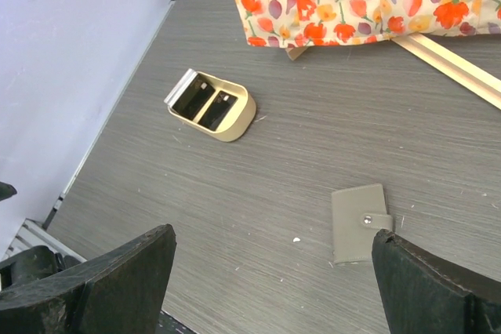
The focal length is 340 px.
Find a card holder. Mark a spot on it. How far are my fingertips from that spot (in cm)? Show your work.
Where the fingertips would meet: at (272, 233), depth ≈ 14.9 cm
Card holder: at (360, 217), depth ≈ 46.3 cm
Ahead = object depth - fingertip depth = 46.3 - 14.9 = 31.4 cm
Right of the fingertips ≈ 11.4 cm
Down from the fingertips ≈ 1.6 cm
Distance = √(ahead² + right² + down²) = √(31.4² + 11.4² + 1.6²) = 33.4 cm
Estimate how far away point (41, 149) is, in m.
0.793
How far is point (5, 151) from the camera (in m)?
0.735
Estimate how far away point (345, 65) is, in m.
0.583
